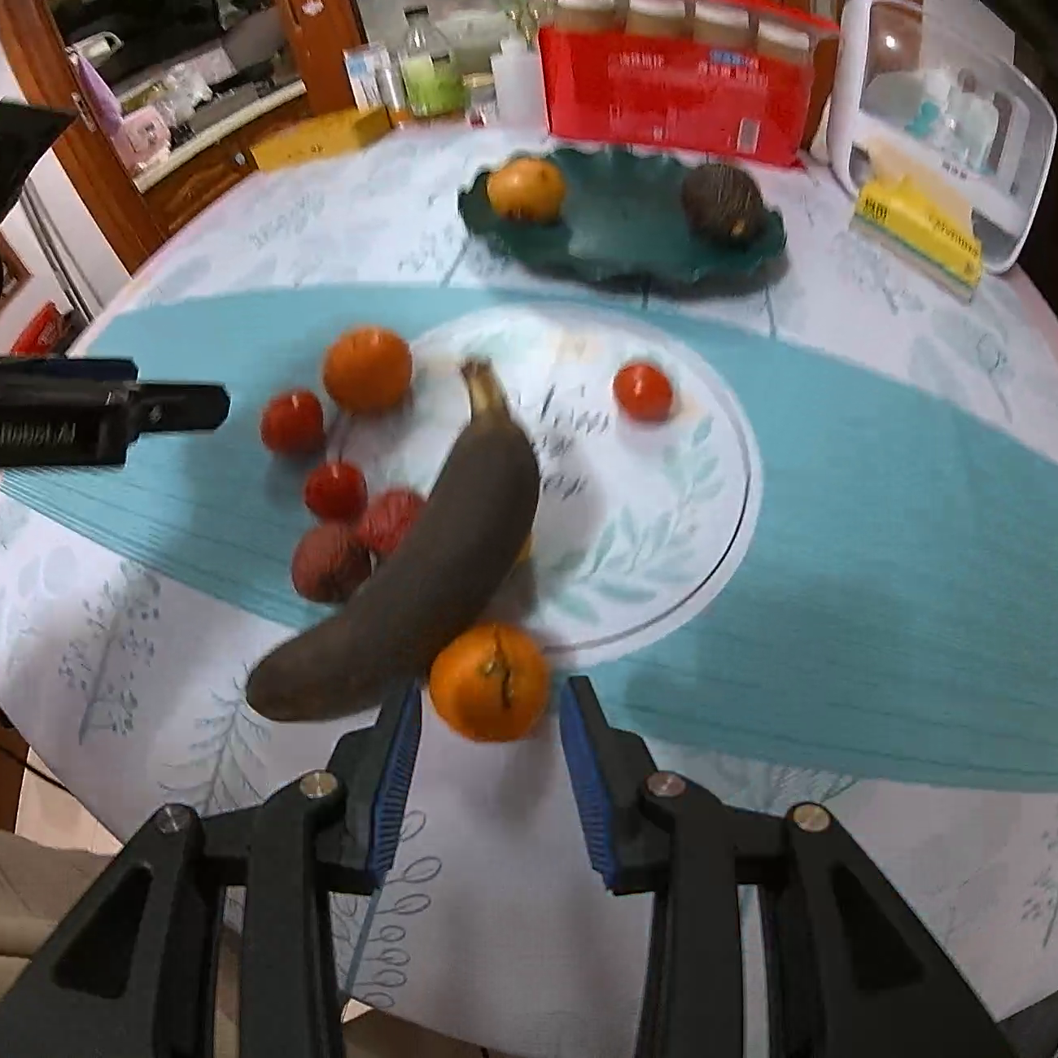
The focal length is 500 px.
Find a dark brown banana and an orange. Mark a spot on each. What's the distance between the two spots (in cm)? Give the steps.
Dark brown banana: pixel (457, 553), depth ~ 14.9 cm
Orange: pixel (489, 684), depth ~ 14.4 cm
Gap across the image ~ 4.0 cm
Depth gap = 14.9 - 14.4 = 0.5 cm
Distance = sqrt(gap across the image**2 + depth gap**2) = sqrt(4.0**2 + 0.5**2) = 4.0 cm
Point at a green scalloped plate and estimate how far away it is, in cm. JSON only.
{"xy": [620, 225], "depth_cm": 29.1}
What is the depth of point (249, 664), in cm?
19.5
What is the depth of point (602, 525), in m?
0.20
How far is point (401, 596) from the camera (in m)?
0.15
